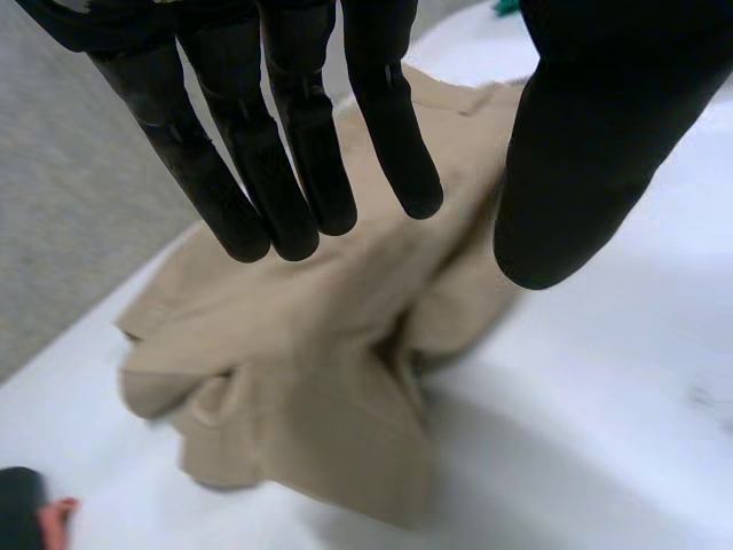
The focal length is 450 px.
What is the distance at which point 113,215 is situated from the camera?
0.628m

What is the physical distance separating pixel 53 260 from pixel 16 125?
0.171 m

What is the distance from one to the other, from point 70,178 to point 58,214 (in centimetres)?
5.1

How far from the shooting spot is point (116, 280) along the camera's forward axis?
2.118 ft

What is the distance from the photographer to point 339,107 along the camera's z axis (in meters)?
0.808

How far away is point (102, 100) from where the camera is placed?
58.9 centimetres

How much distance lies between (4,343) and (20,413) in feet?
0.470

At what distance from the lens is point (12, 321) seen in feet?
1.896

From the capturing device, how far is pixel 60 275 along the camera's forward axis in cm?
60.2

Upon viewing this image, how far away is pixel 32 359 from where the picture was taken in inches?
23.60

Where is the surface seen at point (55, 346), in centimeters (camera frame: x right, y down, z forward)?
(-41.1, 8.9, 58.7)

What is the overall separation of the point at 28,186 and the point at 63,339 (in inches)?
7.91

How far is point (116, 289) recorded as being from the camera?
2.121 feet

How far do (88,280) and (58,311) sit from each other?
0.055 metres

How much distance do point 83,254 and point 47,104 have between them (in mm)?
193

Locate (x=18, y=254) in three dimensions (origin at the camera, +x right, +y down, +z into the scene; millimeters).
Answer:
(-445, -30, 568)

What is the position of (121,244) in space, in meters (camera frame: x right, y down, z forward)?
(-0.353, -0.049, 0.642)

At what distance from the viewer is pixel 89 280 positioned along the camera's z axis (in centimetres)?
62.6
